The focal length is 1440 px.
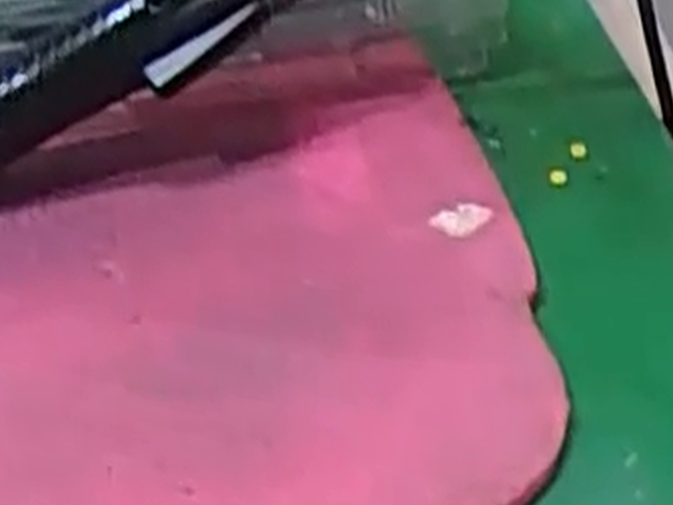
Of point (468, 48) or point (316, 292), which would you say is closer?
point (316, 292)

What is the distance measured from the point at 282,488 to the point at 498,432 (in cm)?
7.4

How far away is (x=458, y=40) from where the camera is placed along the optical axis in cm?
64.0

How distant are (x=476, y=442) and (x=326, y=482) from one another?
0.170ft

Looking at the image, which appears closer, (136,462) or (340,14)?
(136,462)

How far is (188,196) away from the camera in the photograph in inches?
22.55

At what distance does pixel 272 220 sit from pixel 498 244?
8.8 centimetres

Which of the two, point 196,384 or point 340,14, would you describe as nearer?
point 196,384

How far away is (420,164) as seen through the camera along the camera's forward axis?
1.908 ft

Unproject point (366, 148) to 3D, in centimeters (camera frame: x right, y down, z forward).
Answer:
(1.2, -4.2, 58.8)

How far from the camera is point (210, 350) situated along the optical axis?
50.6 centimetres

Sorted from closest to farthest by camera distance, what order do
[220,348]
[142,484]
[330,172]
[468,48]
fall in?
1. [142,484]
2. [220,348]
3. [330,172]
4. [468,48]

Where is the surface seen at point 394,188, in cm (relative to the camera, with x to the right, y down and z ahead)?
(2.3, -2.5, 56.9)

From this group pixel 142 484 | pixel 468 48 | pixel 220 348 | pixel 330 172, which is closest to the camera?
pixel 142 484

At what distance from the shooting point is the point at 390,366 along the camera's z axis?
1.643 feet

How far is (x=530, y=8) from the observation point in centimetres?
71.0

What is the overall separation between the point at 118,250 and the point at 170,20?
0.297 feet

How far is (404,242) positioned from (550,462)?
115 mm

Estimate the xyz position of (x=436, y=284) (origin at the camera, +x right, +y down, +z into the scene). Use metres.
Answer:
(0.037, 0.012, 0.529)

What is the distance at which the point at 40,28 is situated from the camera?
0.585 metres

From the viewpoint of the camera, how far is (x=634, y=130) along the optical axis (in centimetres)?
60.1

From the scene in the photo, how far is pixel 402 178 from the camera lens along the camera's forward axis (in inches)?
22.57

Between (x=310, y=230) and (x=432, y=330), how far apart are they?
0.073 meters
